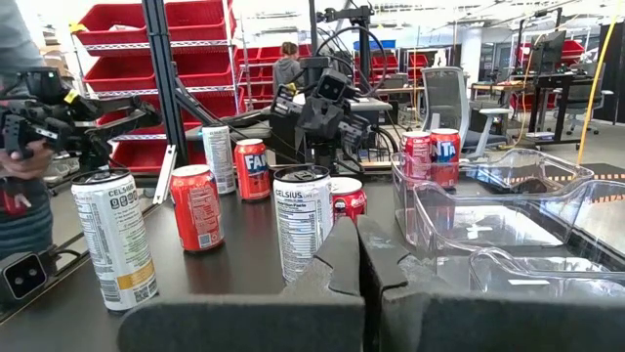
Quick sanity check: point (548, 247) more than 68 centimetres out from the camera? no
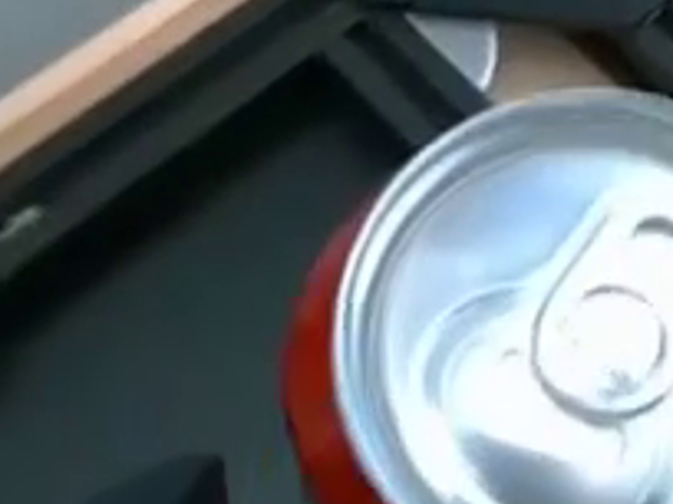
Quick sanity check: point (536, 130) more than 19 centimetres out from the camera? no
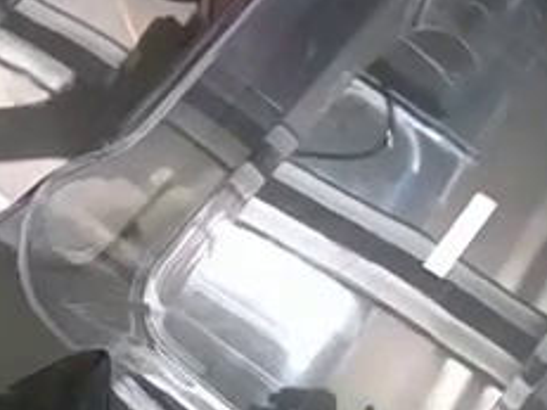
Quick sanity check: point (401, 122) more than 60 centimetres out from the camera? no
